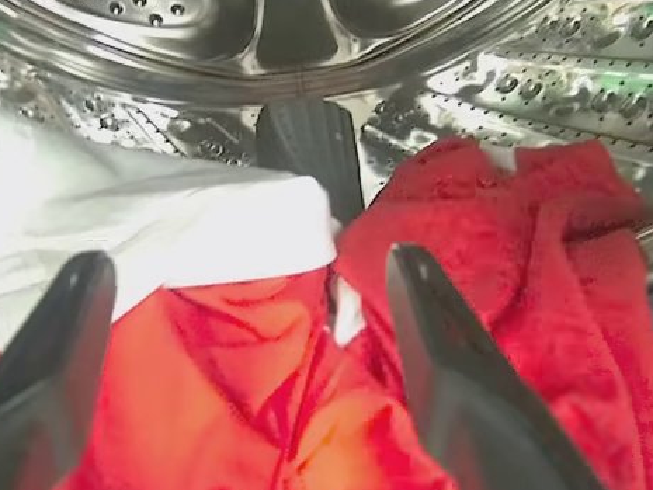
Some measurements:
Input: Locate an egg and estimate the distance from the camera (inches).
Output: can't see any egg
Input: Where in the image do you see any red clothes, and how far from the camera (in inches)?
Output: column 245, row 458, 7 inches
